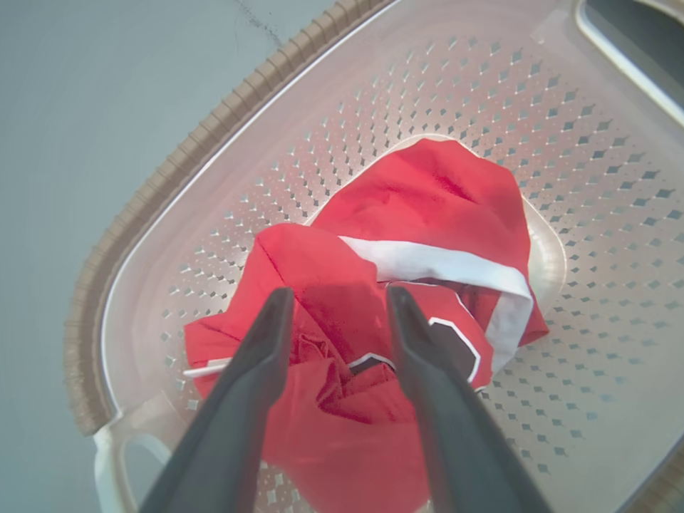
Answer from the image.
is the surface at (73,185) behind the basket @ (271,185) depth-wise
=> Yes.
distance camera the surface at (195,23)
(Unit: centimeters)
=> 33.4 cm.
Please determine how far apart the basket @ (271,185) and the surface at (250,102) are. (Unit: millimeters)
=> 57 mm.
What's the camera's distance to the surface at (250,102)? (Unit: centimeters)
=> 16.5 cm.
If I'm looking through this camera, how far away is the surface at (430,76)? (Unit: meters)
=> 0.223 m.
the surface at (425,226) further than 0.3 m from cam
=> No.
